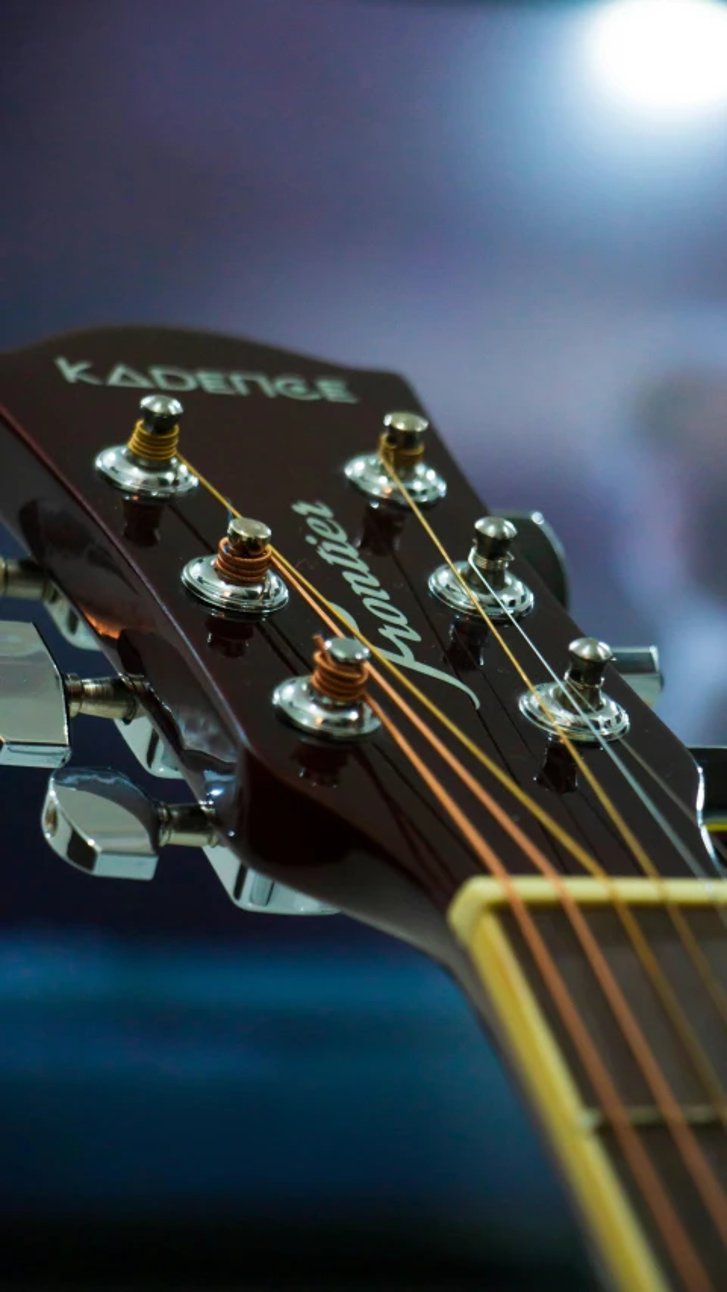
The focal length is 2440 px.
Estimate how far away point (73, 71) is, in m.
0.533
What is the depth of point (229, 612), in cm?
33.7
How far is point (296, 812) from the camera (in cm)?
30.8
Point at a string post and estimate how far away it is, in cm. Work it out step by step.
Pixel: (485, 576)
Edge pixels: (476, 617), (497, 517)
Span in the image = sqrt((497 - 476)^2 + (617 - 517)^2) = 102 px
Real span ≈ 1.5 cm
Depth = focal length * real span / span in the image = 2440 * 1.5 / 102 = 35.9 cm
